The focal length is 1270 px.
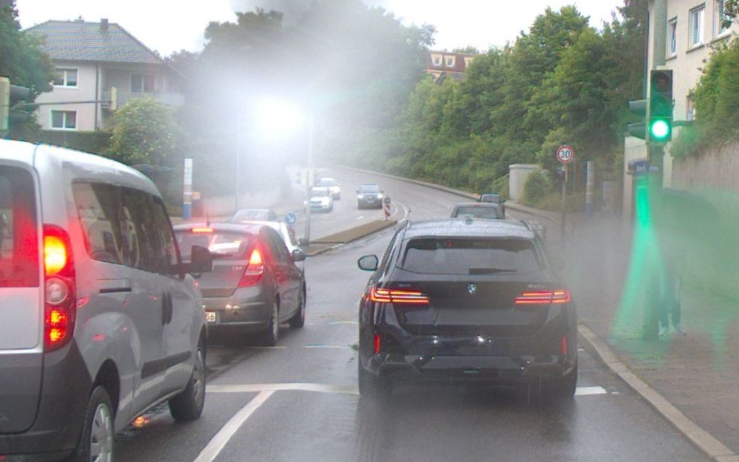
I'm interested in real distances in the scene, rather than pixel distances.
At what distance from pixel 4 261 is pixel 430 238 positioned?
420 cm

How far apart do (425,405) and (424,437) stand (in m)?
0.25

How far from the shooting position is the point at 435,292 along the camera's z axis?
31.8ft

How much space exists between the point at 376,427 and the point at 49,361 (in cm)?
390

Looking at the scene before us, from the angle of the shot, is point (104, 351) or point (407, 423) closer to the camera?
point (104, 351)

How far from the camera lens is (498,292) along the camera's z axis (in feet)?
31.7

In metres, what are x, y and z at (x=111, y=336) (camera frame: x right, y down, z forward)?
(-1.32, 0.52, 6.65)

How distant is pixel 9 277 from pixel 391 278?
4.10 m

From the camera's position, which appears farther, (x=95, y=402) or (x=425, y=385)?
(x=425, y=385)

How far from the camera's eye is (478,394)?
9635mm

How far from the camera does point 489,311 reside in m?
9.71

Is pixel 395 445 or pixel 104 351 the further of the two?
pixel 395 445

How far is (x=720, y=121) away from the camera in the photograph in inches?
980

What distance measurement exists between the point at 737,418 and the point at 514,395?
1702mm

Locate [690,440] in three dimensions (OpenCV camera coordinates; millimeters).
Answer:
(2265, 1415, 8801)

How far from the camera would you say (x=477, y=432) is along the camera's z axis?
31.4ft

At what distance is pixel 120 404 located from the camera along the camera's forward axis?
23.0 feet

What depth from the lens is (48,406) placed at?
6100 mm

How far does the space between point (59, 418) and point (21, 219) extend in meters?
0.91

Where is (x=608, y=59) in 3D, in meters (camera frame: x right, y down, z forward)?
(14.10, -9.67, 73.88)

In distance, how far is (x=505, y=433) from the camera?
9.55 m
